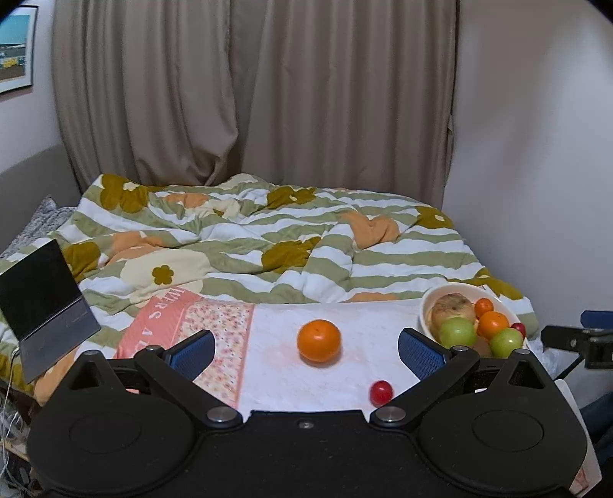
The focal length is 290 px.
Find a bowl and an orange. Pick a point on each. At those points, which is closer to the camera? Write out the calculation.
Bowl: pixel (473, 293), depth ≈ 46.2 cm
Orange: pixel (318, 341), depth ≈ 35.5 cm
Comparison: 35.5 < 46.2
Closer: orange
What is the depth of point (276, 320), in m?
0.434
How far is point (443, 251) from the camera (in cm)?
94.0
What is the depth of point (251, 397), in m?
0.323
